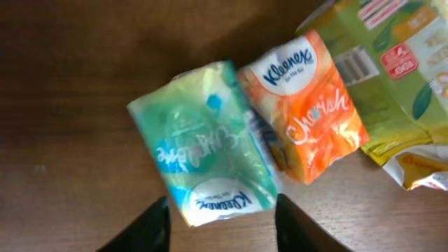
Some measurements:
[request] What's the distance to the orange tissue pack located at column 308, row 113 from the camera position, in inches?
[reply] 4.9in
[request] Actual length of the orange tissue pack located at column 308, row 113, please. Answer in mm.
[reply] 73mm
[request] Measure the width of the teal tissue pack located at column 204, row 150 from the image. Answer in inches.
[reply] 2.2in
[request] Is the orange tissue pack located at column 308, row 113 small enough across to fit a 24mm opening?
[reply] No
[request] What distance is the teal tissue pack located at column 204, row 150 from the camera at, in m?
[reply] 0.115m
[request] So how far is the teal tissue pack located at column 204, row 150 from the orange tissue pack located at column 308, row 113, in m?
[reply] 0.060m
